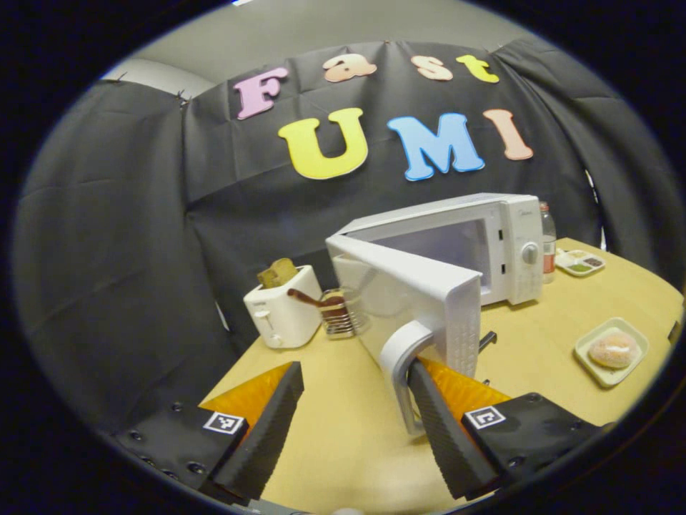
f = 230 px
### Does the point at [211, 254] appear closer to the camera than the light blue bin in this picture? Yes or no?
No light blue bin in view, so I can't say.

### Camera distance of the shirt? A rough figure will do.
I can't find the shirt in this picture.

### How far does the camera sit from the microwave door handle? A rough figure will do.
0.13 metres.

### Between the point at [244, 195] and the point at [386, 359], how far is it? A rough figure will do.
0.92 metres.

### How much further from the lens than the point at [204, 409] is the point at [165, 296]? A rough figure will do.
0.59 metres.

